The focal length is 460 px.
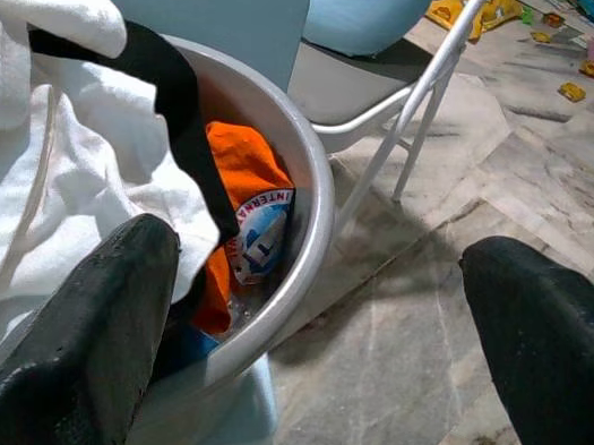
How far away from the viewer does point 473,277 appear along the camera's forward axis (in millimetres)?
100

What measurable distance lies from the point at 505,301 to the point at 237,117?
0.336 metres

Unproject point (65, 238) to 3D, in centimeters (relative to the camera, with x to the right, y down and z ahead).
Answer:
(-9.6, 0.7, 18.6)

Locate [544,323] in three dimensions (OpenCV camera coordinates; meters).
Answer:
(0.040, 0.016, 0.073)

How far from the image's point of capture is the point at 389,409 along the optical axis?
82.1cm

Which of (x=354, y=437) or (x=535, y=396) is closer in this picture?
(x=535, y=396)

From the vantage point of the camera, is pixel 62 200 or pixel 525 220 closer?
pixel 62 200

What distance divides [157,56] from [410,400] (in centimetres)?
76.1

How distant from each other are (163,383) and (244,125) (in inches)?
9.60

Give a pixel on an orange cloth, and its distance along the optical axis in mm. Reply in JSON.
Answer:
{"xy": [249, 170], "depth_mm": 344}

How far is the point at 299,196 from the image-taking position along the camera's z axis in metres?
0.342

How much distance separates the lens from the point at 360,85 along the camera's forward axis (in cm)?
71.6

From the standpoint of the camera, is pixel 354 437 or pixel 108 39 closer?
pixel 108 39

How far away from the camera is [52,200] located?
0.187m

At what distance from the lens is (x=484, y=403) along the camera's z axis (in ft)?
2.790

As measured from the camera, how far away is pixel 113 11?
233 millimetres

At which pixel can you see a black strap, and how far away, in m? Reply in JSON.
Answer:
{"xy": [169, 73], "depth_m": 0.284}

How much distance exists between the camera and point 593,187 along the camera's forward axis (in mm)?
1249

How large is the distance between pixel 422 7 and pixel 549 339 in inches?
28.79
